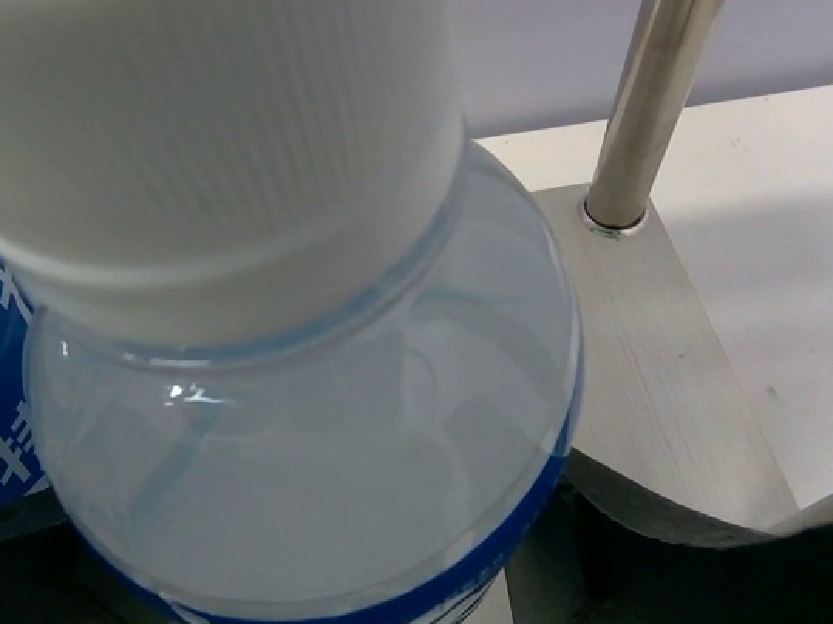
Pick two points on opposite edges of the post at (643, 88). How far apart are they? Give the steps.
True size ≈ 2.3 cm
Opposite edges: (619, 79), (683, 103)
Apparent size = sqrt((683 - 619)^2 + (103 - 79)^2) = 68 px
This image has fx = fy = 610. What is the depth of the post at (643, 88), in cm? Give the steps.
Distance from the camera = focal length * true size / apparent size = 610 * 2.3 / 68 = 20.6 cm
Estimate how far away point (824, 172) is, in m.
0.358
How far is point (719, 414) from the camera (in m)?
0.219
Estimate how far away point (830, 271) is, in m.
0.322
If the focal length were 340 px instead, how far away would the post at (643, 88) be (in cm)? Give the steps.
Distance from the camera = focal length * true size / apparent size = 340 * 2.3 / 68 = 11.5 cm
